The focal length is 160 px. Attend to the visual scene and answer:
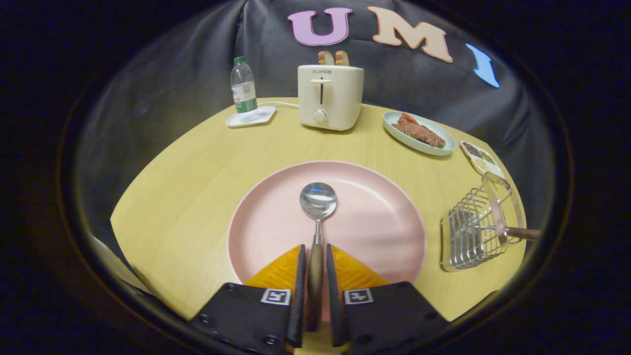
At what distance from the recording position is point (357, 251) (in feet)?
0.519

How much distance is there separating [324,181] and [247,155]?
172mm

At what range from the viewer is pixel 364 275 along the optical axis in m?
0.089

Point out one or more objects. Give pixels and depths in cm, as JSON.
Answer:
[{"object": "round pink plate", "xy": [374, 217], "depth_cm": 18.4}, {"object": "desk", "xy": [197, 188], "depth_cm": 23.1}, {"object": "steel spoon", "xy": [317, 217], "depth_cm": 18.3}]

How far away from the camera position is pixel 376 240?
164 mm

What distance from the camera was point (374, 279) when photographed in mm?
82

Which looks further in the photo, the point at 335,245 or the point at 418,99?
the point at 418,99

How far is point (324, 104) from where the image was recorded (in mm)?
290

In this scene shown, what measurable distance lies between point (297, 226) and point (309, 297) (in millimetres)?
97

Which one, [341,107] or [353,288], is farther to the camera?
[341,107]

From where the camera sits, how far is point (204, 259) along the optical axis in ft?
0.479

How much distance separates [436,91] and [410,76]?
125 mm

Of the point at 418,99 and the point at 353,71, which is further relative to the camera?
the point at 418,99

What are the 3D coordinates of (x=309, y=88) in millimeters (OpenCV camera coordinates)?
(-19, -220, 271)

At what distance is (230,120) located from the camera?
404mm

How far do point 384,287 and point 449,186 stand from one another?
27.0 centimetres

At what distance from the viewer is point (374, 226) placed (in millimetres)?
176

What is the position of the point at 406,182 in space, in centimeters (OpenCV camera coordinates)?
(14.4, -0.2, 23.6)
